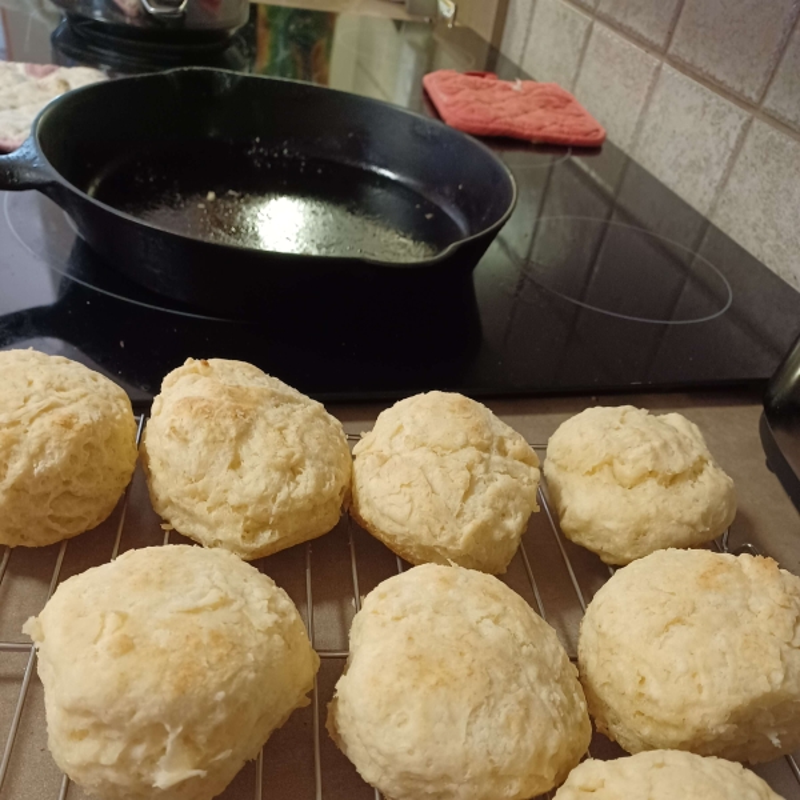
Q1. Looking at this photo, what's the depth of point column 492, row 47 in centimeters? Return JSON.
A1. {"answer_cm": 123.8}

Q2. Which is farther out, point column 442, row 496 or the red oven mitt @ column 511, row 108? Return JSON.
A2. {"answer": "red oven mitt @ column 511, row 108"}

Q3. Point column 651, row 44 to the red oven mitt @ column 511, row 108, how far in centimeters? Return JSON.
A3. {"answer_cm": 13.3}

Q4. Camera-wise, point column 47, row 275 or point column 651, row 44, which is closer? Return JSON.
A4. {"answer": "point column 47, row 275"}

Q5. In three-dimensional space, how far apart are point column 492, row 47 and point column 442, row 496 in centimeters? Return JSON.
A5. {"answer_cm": 77.1}

